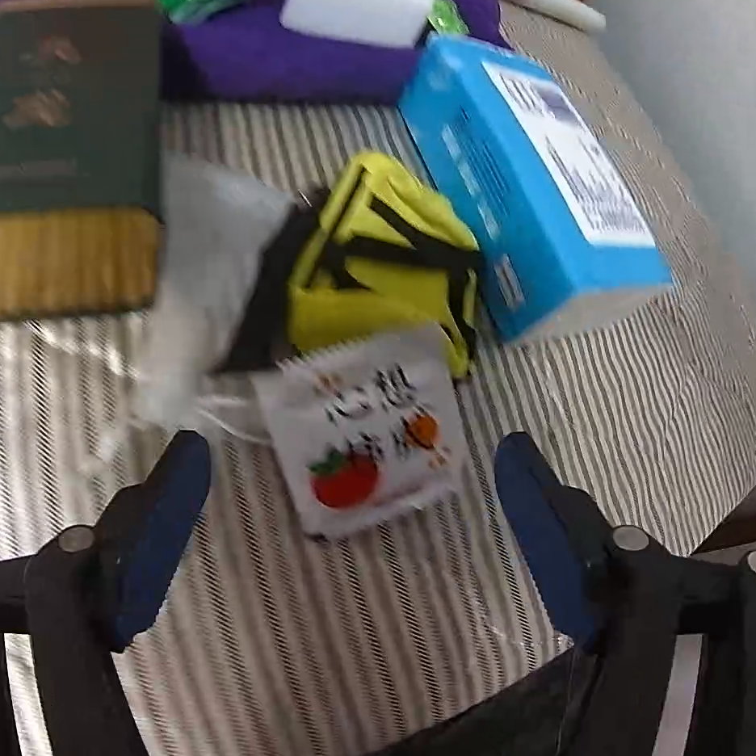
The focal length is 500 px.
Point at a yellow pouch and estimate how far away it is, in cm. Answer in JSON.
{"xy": [377, 267], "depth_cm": 18.7}
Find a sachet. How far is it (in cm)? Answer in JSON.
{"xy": [365, 437], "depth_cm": 15.8}
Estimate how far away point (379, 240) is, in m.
0.195
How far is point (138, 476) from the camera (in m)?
0.144
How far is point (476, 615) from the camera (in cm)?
16.2
